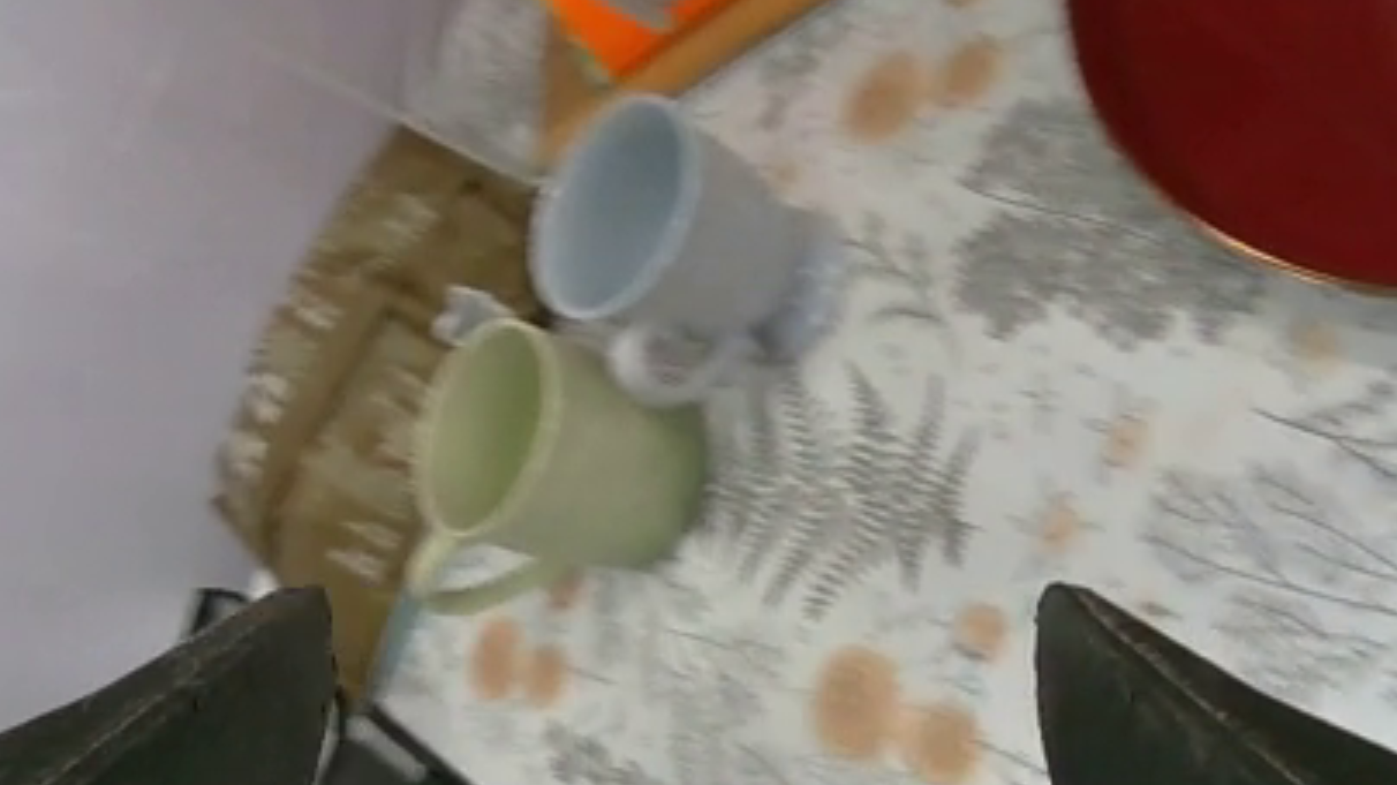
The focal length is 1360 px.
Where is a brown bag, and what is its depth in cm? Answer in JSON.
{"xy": [312, 472], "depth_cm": 69.2}
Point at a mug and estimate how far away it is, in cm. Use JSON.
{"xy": [541, 458], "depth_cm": 49.7}
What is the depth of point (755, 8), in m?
0.595
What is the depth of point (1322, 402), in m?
0.384
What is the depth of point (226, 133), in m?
0.801
